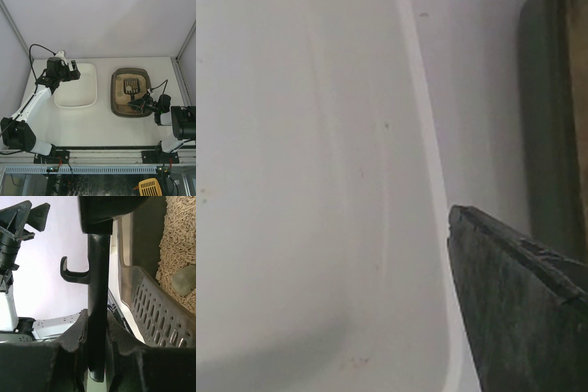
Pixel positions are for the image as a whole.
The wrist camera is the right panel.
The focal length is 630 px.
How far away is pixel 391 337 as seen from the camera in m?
0.368

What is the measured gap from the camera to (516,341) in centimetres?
11.9

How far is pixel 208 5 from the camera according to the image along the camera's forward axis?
356mm

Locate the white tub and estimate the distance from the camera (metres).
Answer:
(404, 80), 0.332 metres

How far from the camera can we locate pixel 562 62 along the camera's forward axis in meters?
0.392

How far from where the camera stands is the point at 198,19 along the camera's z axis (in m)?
0.353

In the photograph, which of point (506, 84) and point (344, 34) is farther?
point (506, 84)

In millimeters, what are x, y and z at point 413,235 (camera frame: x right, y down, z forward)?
(10, 21, 346)

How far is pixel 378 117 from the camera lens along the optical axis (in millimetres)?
360

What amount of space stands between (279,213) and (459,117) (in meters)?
0.141

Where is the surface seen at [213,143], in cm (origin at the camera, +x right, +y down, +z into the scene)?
(-10.3, -3.0, 35.4)

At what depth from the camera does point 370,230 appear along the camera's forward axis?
0.378 meters

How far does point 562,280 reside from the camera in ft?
0.347

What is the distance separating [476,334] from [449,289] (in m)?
0.188

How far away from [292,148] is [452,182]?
0.112 metres

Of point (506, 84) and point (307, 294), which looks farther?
point (506, 84)

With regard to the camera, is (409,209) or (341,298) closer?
(409,209)

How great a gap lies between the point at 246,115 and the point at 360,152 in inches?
2.79
